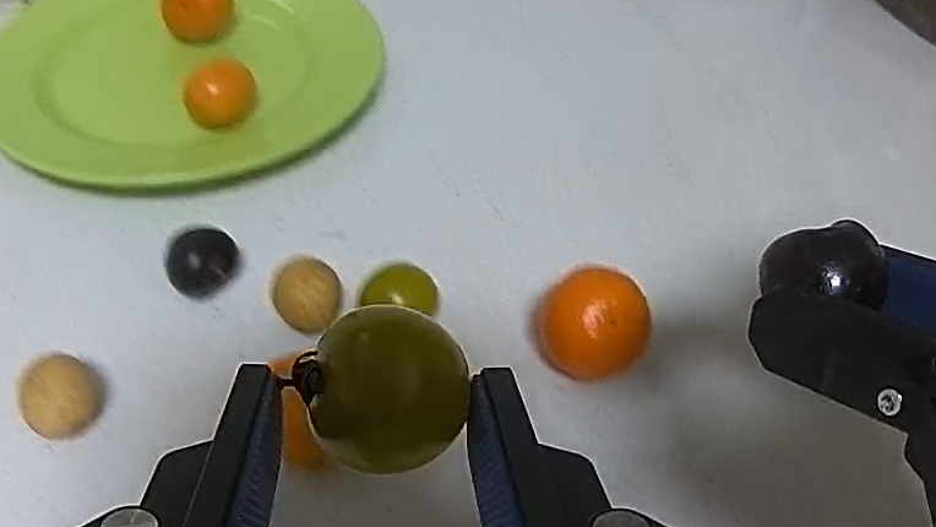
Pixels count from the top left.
> Which is the wider of the two in real life, the green fruit at column 385, row 385 or the orange at column 589, row 325?
orange
> Tell me the move, in the camera's own directions (left/right, up/down, forward/back), that brings the green plate at column 79, row 81 to where the green fruit at column 385, row 385 is. Use millimetres. Use signs: + is right and down and forward.
[+158, +89, -263]
> Is the orange at column 589, row 325 supposed to come closer to the camera or go farther from the camera to get to the green fruit at column 385, row 385?
closer
> Against the green plate at column 79, row 81, is the orange at column 589, row 325 positioned right or left in this shot?
right
> Up or down in the image: which way must the green plate at column 79, row 81 move to reach the orange at column 589, row 325?
down
